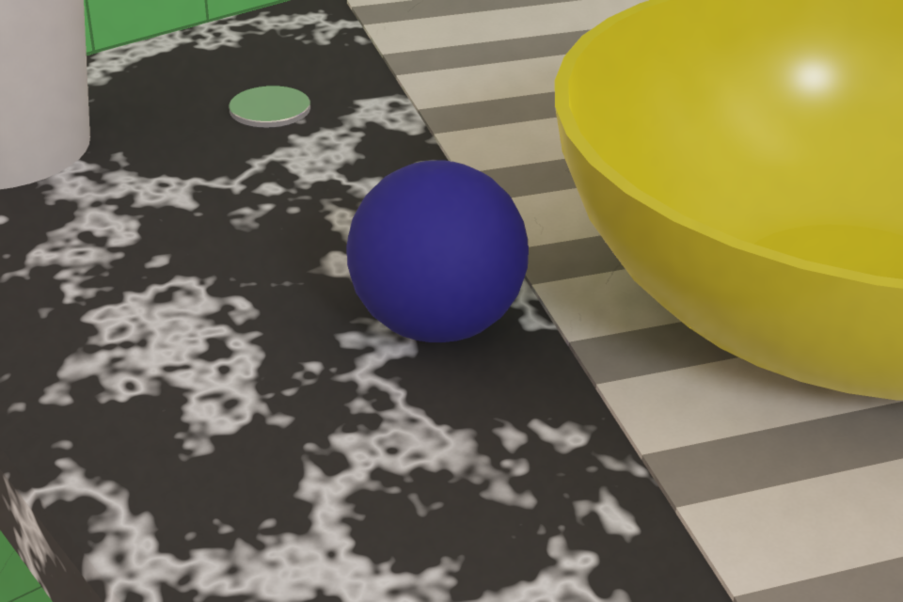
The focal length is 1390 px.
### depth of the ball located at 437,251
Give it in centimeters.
28.4 cm

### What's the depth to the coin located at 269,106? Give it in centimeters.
40.1 cm

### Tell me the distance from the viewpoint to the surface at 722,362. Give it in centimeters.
30.2 cm

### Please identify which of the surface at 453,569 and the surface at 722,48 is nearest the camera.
The surface at 453,569

